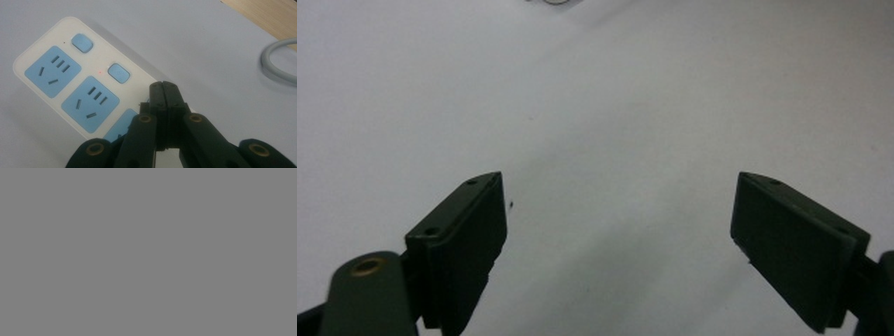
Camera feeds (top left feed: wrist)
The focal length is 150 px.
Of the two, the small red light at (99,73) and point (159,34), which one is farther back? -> Point (159,34)
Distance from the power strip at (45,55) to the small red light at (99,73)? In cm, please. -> About 4.9 cm
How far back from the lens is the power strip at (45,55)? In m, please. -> About 0.127 m
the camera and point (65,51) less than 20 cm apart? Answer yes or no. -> Yes
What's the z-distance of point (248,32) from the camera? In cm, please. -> About 17.9 cm
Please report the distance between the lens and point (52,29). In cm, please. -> About 13.4 cm
